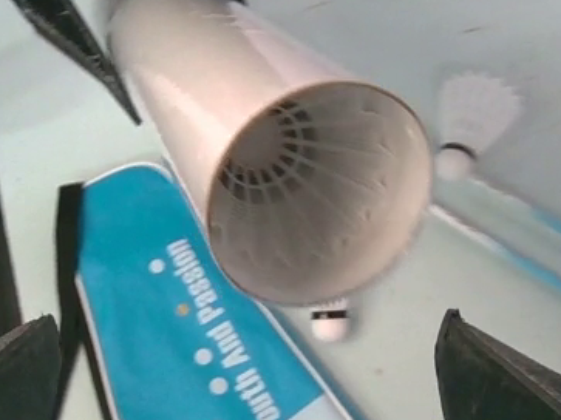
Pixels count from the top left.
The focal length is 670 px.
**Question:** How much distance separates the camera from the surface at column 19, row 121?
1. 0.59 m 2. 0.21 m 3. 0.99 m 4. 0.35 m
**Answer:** 1.

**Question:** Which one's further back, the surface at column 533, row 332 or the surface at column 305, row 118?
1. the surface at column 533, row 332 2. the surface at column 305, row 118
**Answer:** 1.

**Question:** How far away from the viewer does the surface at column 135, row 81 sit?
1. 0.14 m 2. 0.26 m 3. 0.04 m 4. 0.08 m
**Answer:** 2.

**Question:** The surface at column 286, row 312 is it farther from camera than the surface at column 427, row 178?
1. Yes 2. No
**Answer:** 1.

